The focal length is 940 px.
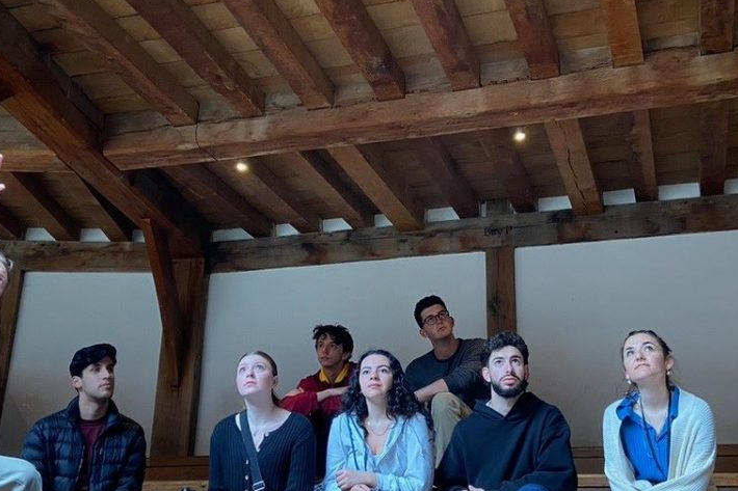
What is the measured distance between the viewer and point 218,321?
6291 mm

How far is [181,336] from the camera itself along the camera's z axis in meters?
6.17

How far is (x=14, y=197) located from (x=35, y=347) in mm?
1054

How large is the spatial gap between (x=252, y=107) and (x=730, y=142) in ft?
8.45

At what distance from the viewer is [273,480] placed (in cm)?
337

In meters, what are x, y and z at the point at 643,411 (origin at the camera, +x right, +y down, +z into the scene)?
(0.87, 0.52, 2.95)

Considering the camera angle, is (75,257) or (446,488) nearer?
(446,488)

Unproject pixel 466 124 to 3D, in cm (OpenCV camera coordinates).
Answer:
(45, -56, 431)

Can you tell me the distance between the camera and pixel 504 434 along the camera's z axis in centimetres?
317

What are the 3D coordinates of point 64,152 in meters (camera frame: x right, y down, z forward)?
(-1.51, -0.47, 4.76)

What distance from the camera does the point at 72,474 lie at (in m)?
3.72

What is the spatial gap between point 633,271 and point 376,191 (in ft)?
5.24

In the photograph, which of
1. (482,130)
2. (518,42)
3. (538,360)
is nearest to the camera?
(518,42)

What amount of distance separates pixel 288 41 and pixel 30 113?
4.39 feet

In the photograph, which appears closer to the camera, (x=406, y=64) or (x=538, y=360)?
(x=406, y=64)

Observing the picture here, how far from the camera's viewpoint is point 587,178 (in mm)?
5223

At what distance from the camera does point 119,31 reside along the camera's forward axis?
405cm

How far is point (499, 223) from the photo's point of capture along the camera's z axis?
5878 mm

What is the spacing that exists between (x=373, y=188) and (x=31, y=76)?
195 cm

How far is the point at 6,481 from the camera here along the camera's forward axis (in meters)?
2.65

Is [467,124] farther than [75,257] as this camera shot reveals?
No

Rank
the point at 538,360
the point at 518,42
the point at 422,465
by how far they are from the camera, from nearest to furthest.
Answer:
the point at 422,465 < the point at 518,42 < the point at 538,360

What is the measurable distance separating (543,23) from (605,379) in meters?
2.43
